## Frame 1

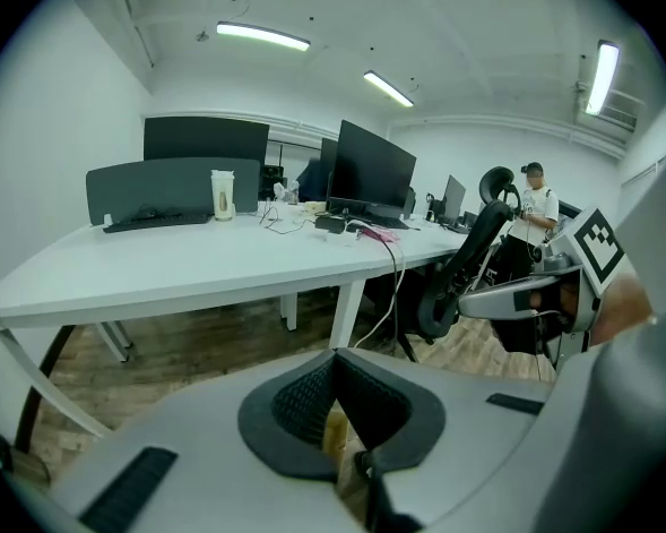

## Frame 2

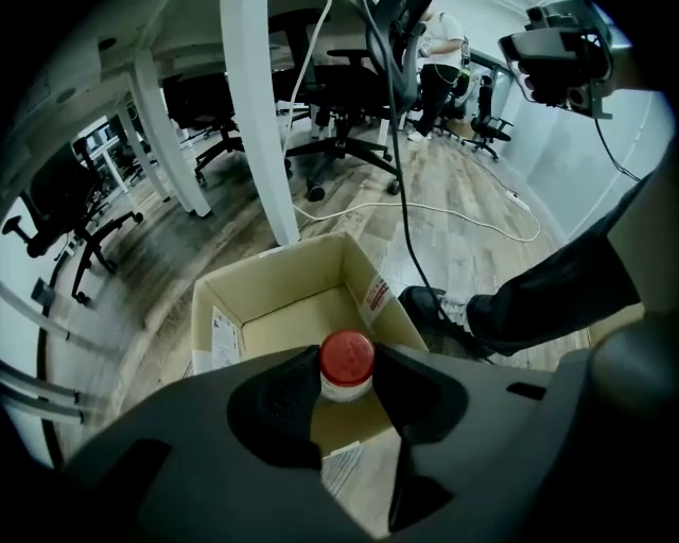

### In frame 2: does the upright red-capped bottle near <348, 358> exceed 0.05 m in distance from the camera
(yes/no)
Yes.

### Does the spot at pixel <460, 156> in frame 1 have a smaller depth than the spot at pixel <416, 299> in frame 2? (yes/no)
No.

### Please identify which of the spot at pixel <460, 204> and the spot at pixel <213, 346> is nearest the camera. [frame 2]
The spot at pixel <213, 346>.

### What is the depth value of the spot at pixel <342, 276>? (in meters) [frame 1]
0.43 m.

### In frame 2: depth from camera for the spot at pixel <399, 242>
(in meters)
0.50 m.

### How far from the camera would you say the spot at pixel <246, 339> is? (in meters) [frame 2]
0.30 m.

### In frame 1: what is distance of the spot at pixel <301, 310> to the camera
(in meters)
1.33 m.

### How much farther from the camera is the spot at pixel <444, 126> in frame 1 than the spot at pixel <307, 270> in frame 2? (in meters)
2.39 m.

